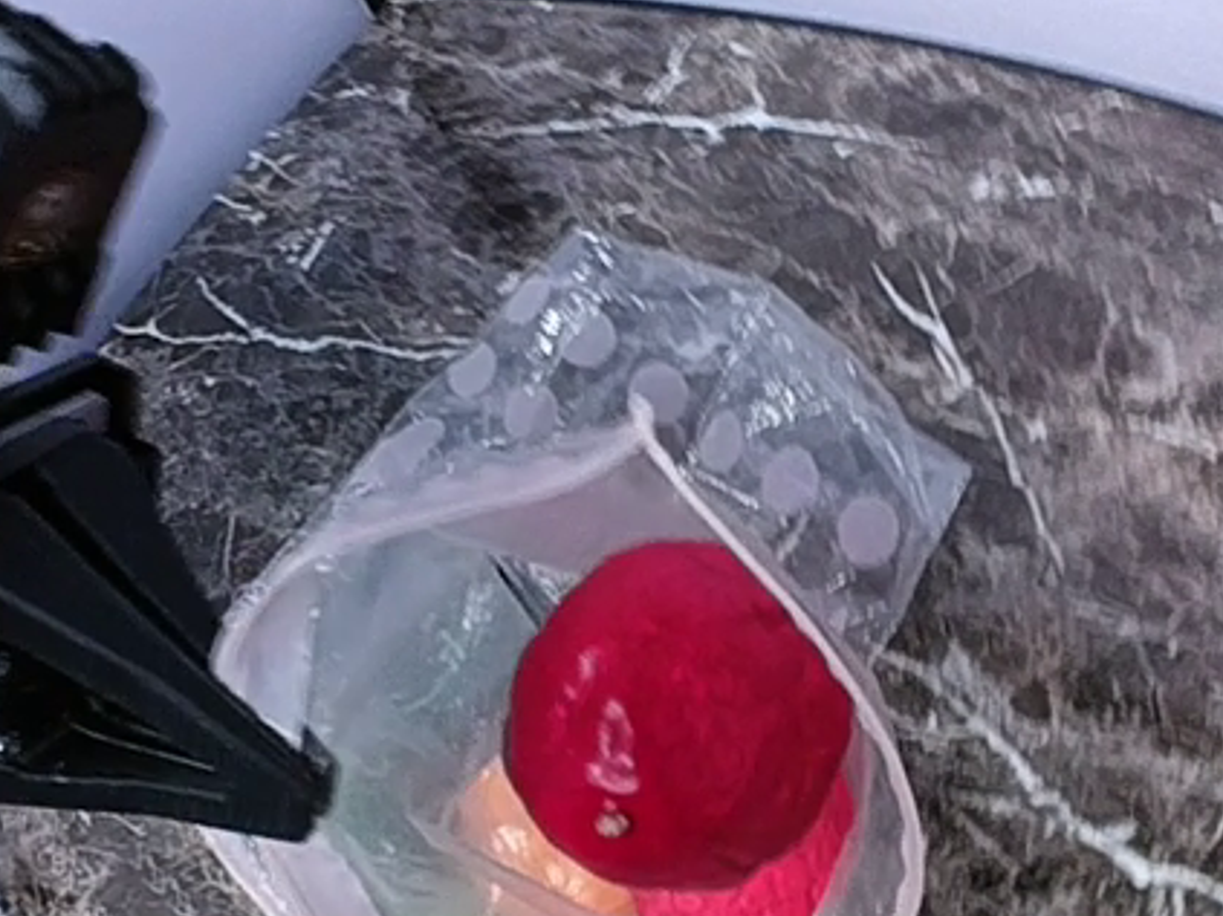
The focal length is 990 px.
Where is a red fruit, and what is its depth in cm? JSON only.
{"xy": [680, 726], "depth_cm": 17.0}
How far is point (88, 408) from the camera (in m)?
0.199
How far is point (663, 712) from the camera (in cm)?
17.1
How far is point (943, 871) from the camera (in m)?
0.308
